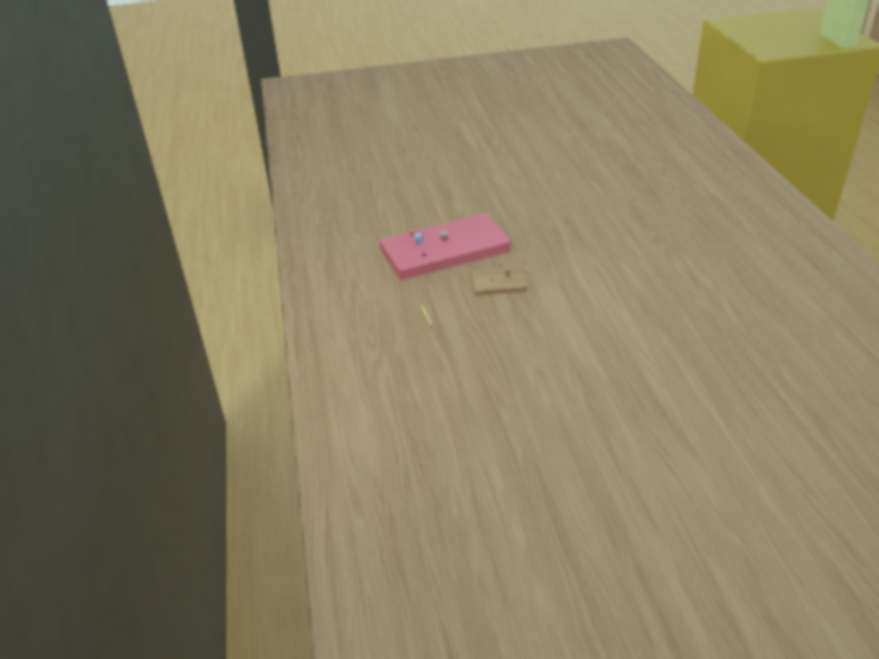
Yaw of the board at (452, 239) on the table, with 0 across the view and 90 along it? ~22 deg
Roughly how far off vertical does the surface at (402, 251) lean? ~90 deg
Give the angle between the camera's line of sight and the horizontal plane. ~39 deg
